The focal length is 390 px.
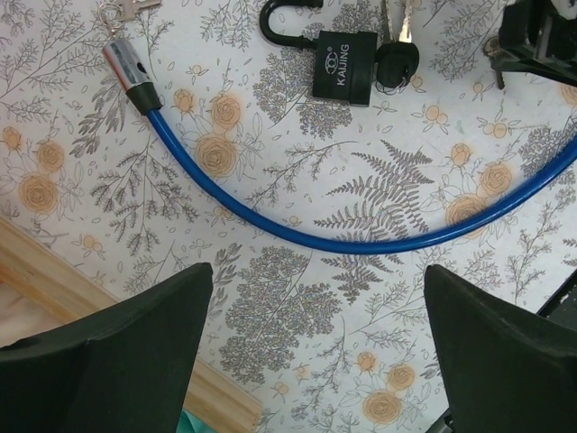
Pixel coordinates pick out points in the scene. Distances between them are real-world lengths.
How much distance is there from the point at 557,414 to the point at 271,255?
32.1 cm

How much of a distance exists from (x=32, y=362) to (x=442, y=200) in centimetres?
33.4

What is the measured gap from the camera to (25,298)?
14.52 inches

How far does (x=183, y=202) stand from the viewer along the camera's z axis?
0.378 metres

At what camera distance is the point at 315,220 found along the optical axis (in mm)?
362

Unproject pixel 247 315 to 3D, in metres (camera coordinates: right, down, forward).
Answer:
(-0.040, 0.099, 0.392)

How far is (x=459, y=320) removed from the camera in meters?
0.106

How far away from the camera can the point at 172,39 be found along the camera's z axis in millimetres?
350

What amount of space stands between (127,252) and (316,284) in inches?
7.46

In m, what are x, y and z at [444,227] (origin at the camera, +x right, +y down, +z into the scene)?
(0.145, 0.010, 0.346)

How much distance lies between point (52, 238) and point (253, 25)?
0.285m

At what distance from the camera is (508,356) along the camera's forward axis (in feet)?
0.255

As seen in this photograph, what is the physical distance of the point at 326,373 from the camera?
15.45 inches

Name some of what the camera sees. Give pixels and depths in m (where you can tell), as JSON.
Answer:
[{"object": "black padlock", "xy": [343, 68], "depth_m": 0.307}, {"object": "blue cable", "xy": [346, 247]}]

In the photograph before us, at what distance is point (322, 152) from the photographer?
349 mm

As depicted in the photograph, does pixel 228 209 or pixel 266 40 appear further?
pixel 228 209

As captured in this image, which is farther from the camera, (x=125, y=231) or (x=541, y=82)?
(x=125, y=231)

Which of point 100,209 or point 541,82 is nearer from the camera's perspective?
point 541,82
